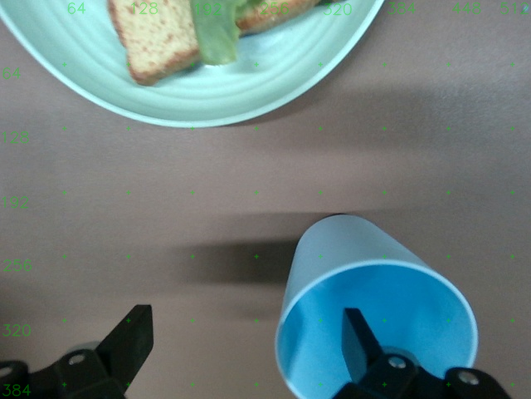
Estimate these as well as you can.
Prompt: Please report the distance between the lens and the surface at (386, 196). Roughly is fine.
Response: 8 in

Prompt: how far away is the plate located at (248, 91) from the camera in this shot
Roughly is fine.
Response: 7 in

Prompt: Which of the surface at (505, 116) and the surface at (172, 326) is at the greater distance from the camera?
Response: the surface at (172, 326)

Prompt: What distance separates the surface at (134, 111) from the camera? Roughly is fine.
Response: 6 in

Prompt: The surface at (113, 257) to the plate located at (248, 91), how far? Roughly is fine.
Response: 6 in

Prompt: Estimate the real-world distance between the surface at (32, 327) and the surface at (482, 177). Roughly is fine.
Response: 13 in

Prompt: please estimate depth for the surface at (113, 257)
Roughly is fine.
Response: 8 in

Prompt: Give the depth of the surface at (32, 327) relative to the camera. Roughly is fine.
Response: 9 in

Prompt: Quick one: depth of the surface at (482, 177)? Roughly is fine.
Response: 7 in

